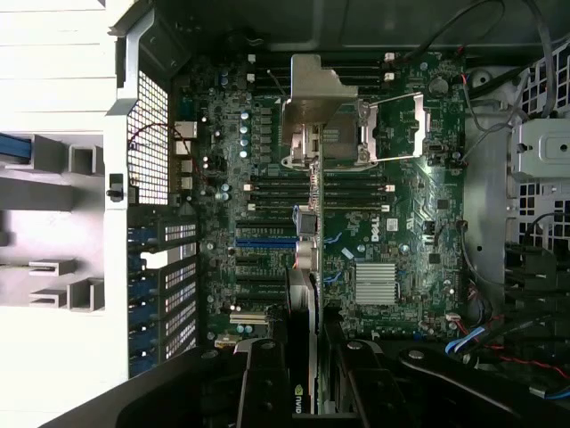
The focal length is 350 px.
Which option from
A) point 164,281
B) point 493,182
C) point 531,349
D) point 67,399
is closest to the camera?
point 164,281

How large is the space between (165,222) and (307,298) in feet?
0.613

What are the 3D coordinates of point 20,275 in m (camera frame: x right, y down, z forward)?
(-0.320, 0.070, 0.420)

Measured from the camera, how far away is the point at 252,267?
1.264ft

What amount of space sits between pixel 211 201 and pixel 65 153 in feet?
0.627

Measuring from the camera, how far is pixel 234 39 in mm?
355

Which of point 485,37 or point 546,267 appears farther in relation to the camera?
point 485,37

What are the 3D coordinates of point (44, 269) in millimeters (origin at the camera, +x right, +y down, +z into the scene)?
(-272, 58, 394)

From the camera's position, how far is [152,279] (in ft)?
0.923

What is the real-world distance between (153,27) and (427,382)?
0.281 meters

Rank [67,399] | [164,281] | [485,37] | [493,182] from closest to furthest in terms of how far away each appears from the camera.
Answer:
[164,281], [485,37], [493,182], [67,399]

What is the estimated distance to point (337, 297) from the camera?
381mm

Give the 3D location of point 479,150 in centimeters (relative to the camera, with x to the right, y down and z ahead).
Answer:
(21.5, -7.5, 38.2)

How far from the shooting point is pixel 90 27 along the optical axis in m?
0.412

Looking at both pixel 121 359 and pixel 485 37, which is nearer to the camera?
pixel 121 359

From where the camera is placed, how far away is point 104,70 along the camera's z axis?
1.352 feet

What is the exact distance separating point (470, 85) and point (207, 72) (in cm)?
29.0

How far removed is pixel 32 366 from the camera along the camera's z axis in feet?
1.395

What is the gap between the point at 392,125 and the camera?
0.374 m

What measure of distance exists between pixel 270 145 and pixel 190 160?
0.087 metres

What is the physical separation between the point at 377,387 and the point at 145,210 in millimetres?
257

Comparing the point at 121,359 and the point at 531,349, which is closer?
the point at 121,359

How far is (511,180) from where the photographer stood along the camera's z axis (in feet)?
1.252
